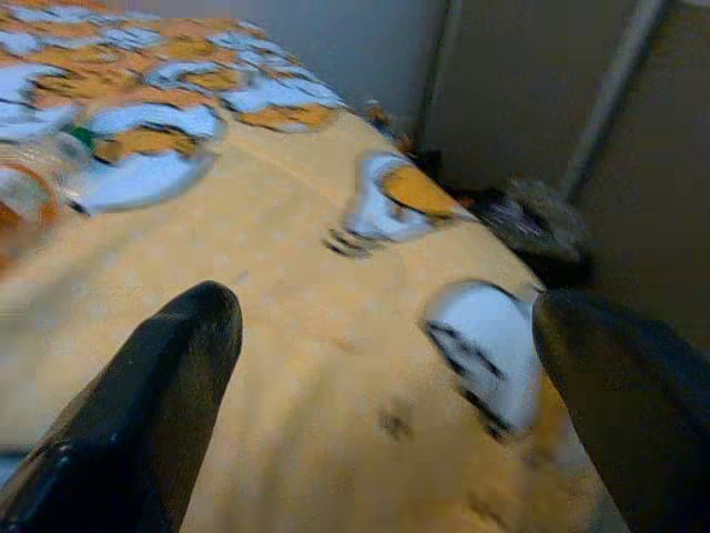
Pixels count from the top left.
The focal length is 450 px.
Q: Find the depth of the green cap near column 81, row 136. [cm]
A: 38.9
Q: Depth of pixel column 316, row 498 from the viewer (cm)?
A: 26.3
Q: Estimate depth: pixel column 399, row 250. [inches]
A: 14.5
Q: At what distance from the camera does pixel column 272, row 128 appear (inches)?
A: 20.7
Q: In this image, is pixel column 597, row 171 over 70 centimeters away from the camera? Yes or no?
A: yes
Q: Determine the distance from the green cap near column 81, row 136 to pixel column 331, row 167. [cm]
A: 22.6
